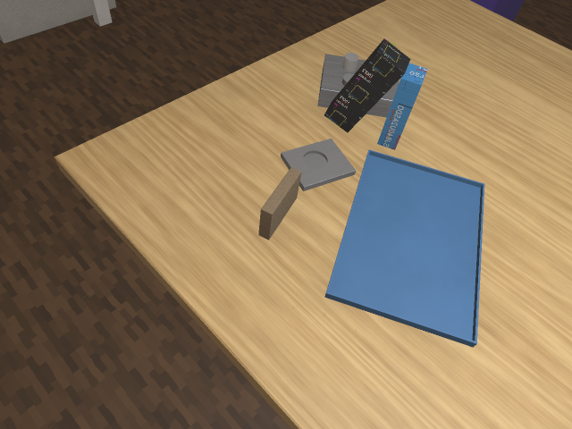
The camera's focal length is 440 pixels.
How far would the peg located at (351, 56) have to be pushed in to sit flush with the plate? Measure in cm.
Roughly 2.2 cm.

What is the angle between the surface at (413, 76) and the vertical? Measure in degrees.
Roughly 90 degrees.

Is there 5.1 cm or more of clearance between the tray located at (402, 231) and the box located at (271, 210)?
Yes.

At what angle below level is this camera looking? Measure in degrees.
Roughly 52 degrees.

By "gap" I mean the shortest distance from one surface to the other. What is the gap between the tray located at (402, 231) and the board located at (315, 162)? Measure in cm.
Roughly 0.9 cm.

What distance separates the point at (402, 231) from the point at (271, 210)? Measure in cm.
Roughly 19.3 cm.

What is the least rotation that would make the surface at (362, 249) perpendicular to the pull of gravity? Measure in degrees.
Roughly 0 degrees.

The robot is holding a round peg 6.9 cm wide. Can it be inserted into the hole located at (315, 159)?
No.

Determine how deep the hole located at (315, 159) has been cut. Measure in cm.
Roughly 0.5 cm.

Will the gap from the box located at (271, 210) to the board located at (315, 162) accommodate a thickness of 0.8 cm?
Yes.

